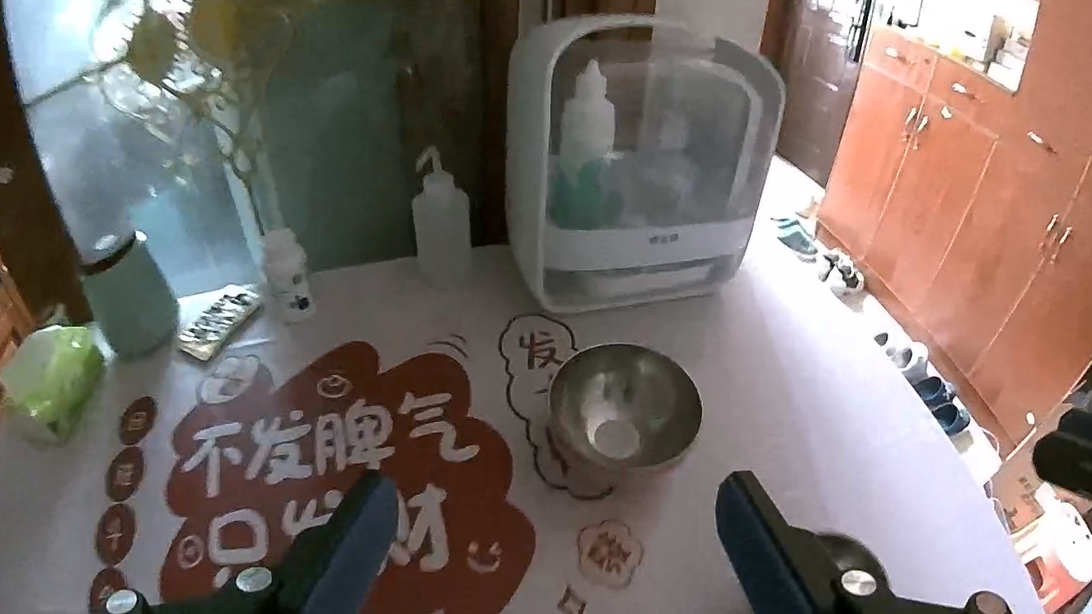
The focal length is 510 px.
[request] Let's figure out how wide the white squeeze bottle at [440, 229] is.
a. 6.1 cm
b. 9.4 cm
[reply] a.
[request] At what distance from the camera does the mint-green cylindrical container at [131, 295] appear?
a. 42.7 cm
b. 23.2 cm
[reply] a.
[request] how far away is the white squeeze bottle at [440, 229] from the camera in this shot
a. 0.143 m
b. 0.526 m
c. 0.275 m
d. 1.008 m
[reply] b.
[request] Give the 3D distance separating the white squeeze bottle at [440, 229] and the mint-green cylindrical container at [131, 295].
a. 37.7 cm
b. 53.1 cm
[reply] a.
